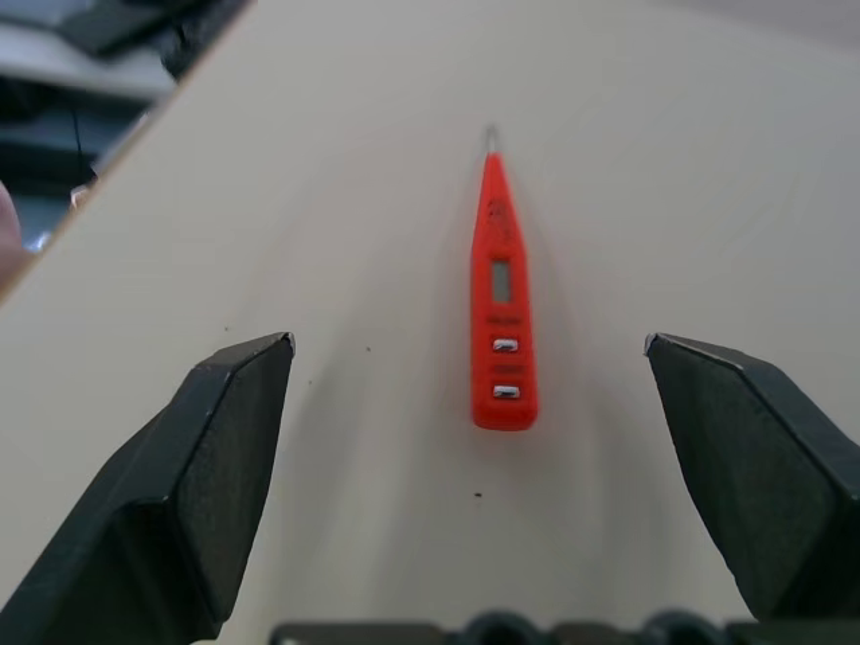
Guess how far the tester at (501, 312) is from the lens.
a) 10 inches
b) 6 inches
b
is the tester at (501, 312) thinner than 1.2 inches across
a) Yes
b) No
a
